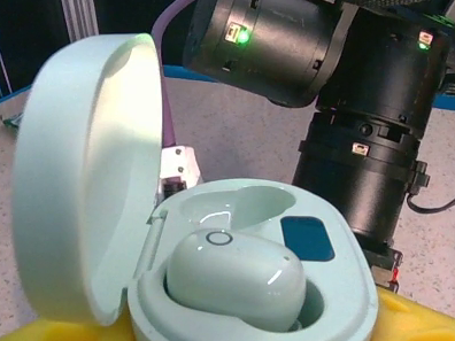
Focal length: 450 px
Input: longest dimension the earbud
Use millimeters.
Output: around 20 mm
Input: How far does the camera sit from the charging case, in millimeters?
Output: around 76 mm
Input: Is the breadth of the earbud smaller than 30 mm? Yes or no?
Output: yes
